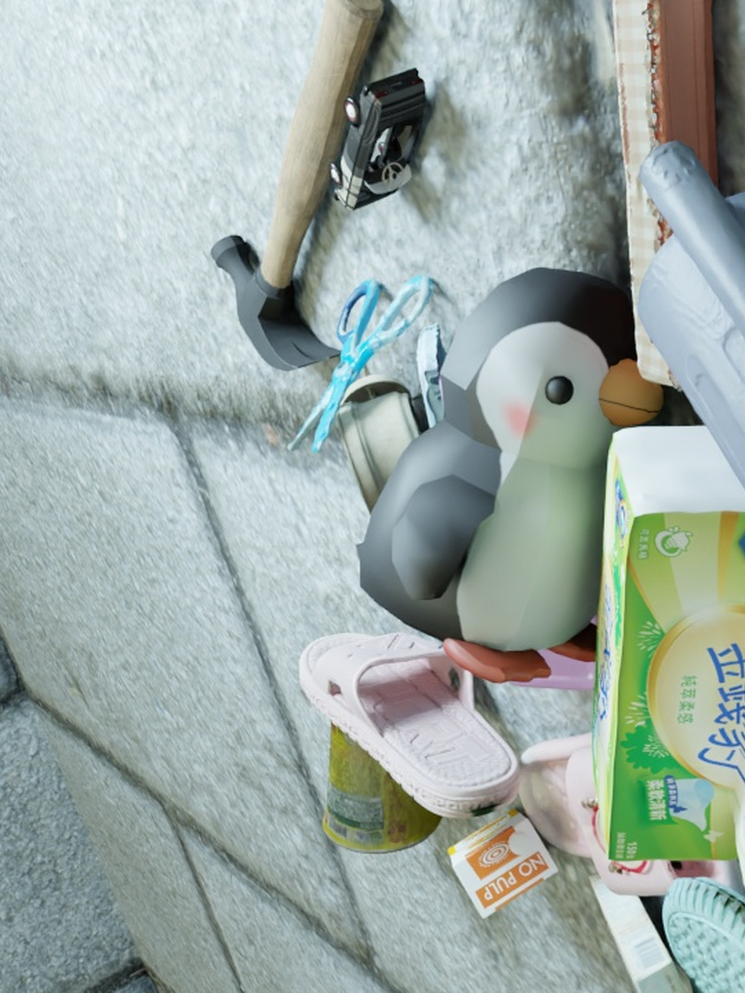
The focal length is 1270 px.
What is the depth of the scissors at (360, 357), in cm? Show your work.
Edge pixels: (419, 275), (289, 448)
Actual span across the line of sight ≈ 13.4 cm
Apparent span = √((419 - 289)² + (448 - 275)²) = 216 px
Depth = focal length × actual span / apparent span = 1270 × 13.4 / 216 = 78.8 cm
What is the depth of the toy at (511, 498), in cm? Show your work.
Edge pixels: (574, 270), (459, 645)
Actual span across the line of sight ≈ 19.3 cm
Apparent span = √((574 - 459)² + (645 - 270)²) = 392 px
Depth = focal length × actual span / apparent span = 1270 × 19.3 / 392 = 62.5 cm
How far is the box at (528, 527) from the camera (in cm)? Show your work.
Edge pixels: (555, 322), (535, 684)
Actual span across the line of sight ≈ 21.5 cm
Apparent span = √((555 - 535)² + (684 - 322)²) = 363 px
Depth = focal length × actual span / apparent span = 1270 × 21.5 / 363 = 75.2 cm
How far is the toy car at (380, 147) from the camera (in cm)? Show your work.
Edge pixels: (397, 73), (367, 205)
Actual span across the line of sight ≈ 7.5 cm
Apparent span = √((397 - 367)² + (205 - 73)²) = 135 px
Depth = focal length × actual span / apparent span = 1270 × 7.5 / 135 = 70.6 cm
